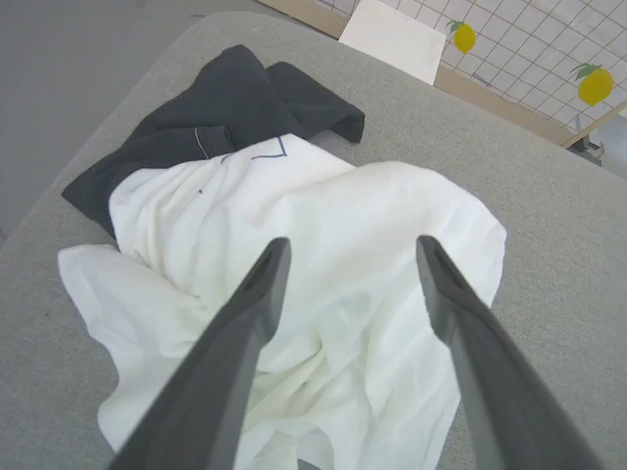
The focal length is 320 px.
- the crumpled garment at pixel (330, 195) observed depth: 16.0cm
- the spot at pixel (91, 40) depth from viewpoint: 73.7cm
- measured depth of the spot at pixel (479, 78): 78.5cm
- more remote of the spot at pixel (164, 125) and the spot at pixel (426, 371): the spot at pixel (164, 125)
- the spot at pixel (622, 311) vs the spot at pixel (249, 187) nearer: the spot at pixel (249, 187)
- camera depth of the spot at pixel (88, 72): 70.9cm
